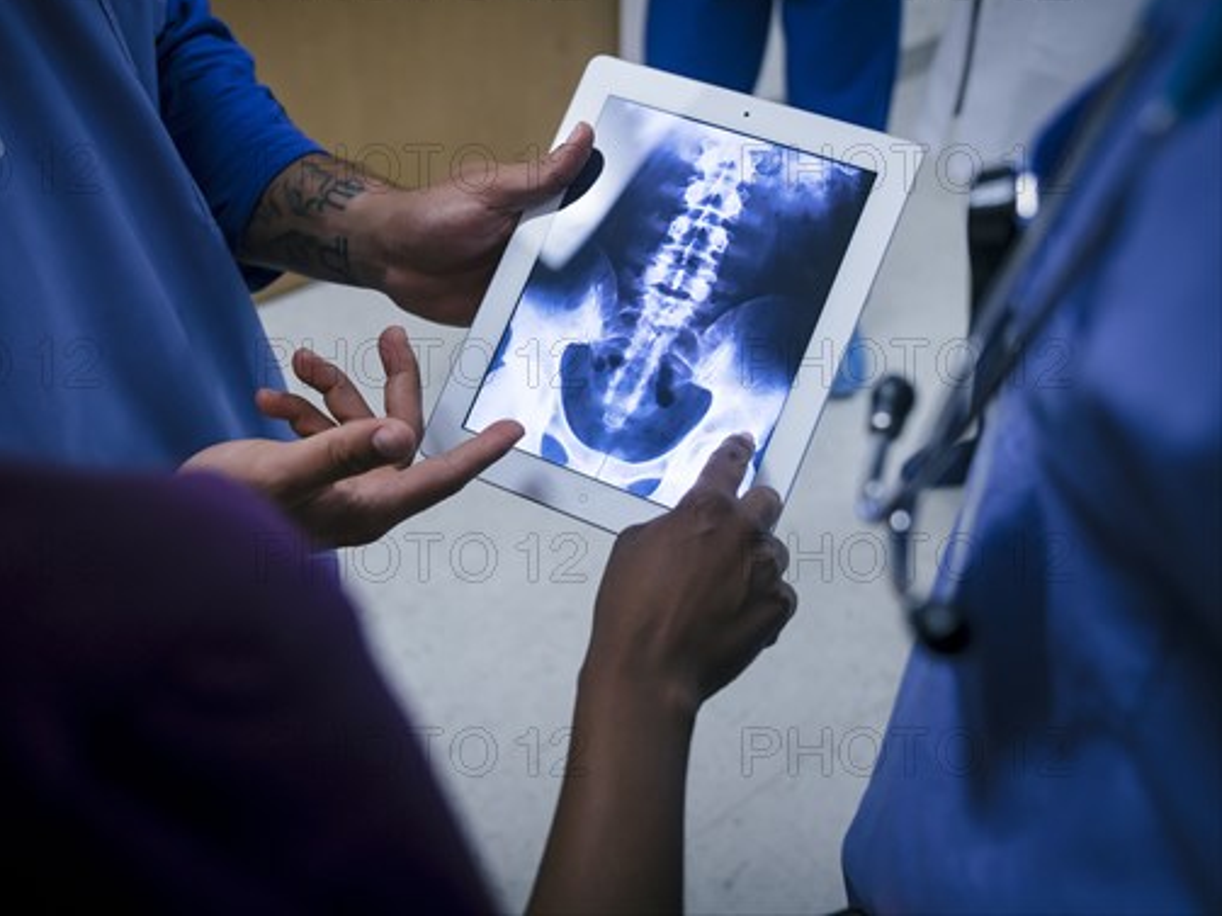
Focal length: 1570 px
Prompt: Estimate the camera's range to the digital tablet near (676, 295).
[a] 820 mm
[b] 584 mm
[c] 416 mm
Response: [a] 820 mm

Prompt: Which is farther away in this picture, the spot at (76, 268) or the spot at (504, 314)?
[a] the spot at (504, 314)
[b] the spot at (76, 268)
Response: [a] the spot at (504, 314)

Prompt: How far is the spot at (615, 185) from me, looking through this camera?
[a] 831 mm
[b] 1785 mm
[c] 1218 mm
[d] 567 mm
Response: [a] 831 mm

